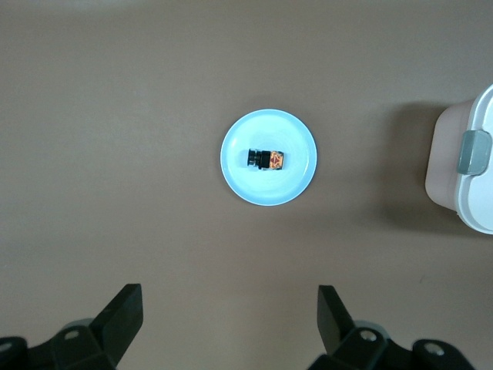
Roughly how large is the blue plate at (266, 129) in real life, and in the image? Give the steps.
Physical span ≈ 18.6 cm
Edges: (268, 109), (268, 205)
Span in pixels = 205 - 109 = 96 px
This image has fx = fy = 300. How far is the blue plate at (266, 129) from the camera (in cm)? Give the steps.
Distance from the camera = focal length * physical span / span in pixels = 300 * 18.6 / 96 = 58.1 cm
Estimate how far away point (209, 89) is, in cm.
58.3
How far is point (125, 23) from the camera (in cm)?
57.0
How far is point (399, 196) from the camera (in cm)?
60.2
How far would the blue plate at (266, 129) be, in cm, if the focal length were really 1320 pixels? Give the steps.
Distance from the camera = focal length * physical span / span in pixels = 1320 * 18.6 / 96 = 255.8 cm
